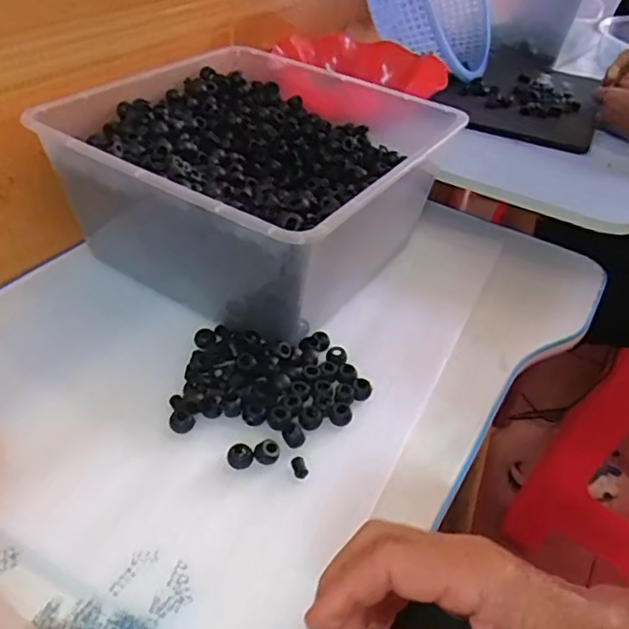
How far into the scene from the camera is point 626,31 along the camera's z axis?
42.15 inches

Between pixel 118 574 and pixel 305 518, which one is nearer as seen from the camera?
pixel 118 574

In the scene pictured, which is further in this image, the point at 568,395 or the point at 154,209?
the point at 568,395

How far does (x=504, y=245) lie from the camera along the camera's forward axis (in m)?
0.690

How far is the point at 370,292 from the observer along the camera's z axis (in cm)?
57.3

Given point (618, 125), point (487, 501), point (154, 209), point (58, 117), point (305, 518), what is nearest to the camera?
point (305, 518)

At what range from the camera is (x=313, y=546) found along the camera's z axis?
14.79 inches

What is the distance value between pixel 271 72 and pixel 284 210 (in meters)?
0.324

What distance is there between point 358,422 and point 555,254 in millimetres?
370

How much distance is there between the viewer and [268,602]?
13.61 inches

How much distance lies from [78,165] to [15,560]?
0.983 ft

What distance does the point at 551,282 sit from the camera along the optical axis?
26.10 inches

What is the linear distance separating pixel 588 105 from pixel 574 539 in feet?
2.252

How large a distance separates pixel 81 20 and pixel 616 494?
1.225 meters

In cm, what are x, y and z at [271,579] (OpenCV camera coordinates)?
(-2.6, 16.0, 35.6)

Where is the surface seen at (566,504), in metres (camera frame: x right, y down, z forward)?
(0.418, 0.316, 0.977)

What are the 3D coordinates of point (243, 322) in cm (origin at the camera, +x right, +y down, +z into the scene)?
(-6.1, 0.7, 50.8)

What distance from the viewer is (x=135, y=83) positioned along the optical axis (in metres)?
0.581

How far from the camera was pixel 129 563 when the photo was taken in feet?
1.157

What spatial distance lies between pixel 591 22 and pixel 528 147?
0.548 metres

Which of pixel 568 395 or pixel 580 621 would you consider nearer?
pixel 580 621

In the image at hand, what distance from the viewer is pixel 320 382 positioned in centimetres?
47.0

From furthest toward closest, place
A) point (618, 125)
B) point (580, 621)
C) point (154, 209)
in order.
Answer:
1. point (618, 125)
2. point (154, 209)
3. point (580, 621)
